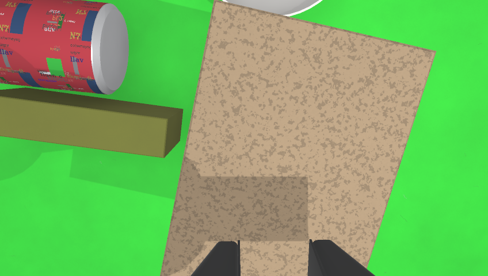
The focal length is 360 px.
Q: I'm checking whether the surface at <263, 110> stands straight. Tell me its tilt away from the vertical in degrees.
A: 90
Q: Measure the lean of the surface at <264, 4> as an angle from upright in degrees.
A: 35
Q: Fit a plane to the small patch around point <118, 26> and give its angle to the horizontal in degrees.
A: 90
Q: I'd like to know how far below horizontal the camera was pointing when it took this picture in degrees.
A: 79
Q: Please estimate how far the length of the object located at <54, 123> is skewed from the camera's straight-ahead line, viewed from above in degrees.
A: 85
